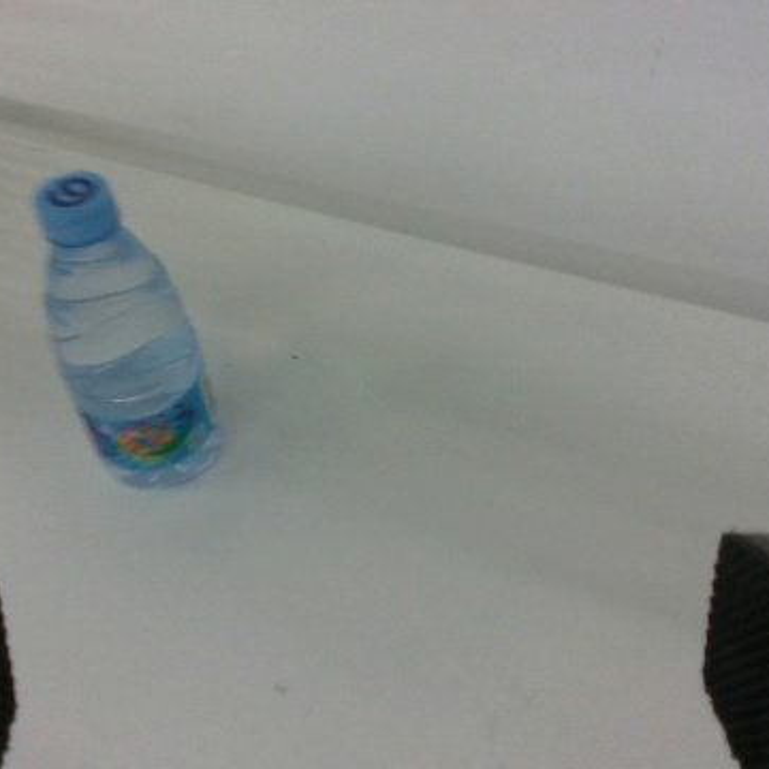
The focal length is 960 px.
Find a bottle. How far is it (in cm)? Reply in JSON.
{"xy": [124, 342], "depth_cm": 43.5}
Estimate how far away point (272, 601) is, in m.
0.45
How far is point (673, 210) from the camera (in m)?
0.58
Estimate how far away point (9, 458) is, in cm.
52.5
